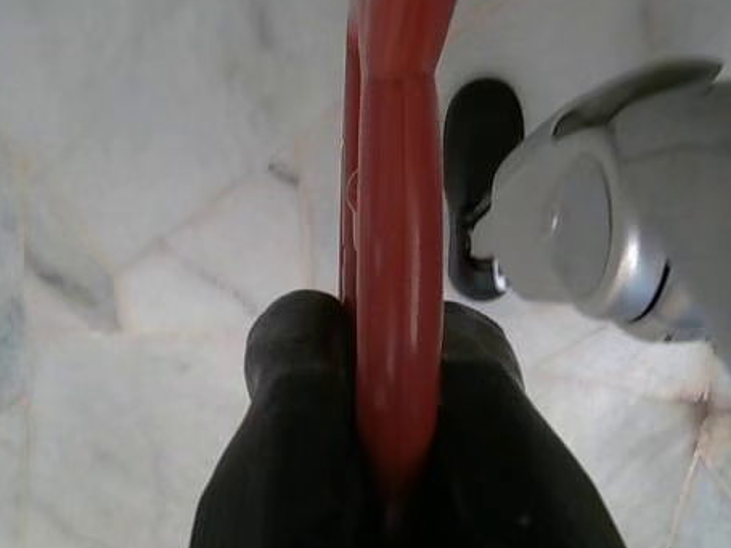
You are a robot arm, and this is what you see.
Depth estimate for the point at (37,69), please. Tell me briefly. Answer: Estimated at 0.593 m.
How far is the point at (12,375) from where the picture was taken? Answer in a sentence. Answer: That's 0.651 m.
Give the depth of the point at (683,330) relative to the camera. Tell me briefly. Answer: Roughly 0.258 m.
Length of the straight line joining the point at (37,69) and the point at (12,375)? Answer in a sentence. Answer: It comes to 0.306 m.
From where this photo was taken, how far away is the point at (596,367)? Tell me briefly. Answer: Roughly 0.624 m.
Is it the point at (106,505) or the point at (563,264) that's closer to the camera? Answer in a sentence. Answer: The point at (563,264) sits closer.
